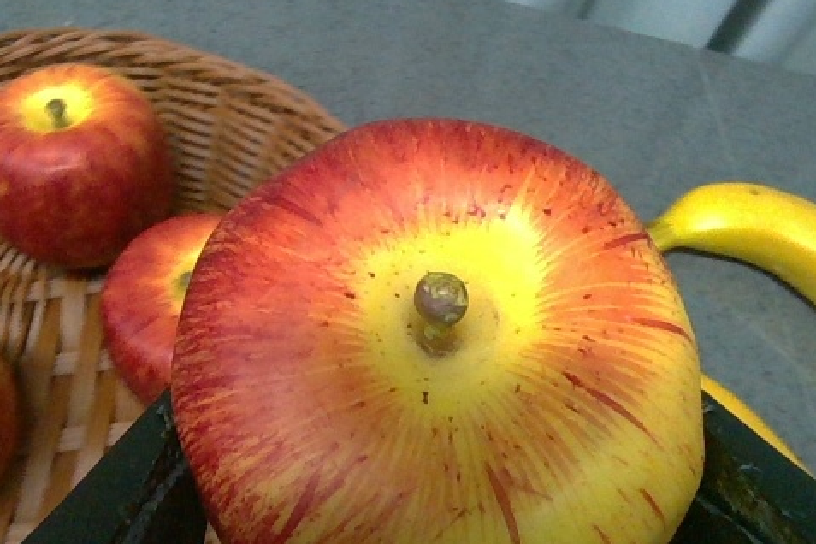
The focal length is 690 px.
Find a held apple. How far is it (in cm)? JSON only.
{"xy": [440, 378], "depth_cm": 7.3}
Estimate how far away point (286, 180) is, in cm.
8.7
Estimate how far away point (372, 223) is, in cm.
8.1
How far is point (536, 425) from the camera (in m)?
0.070
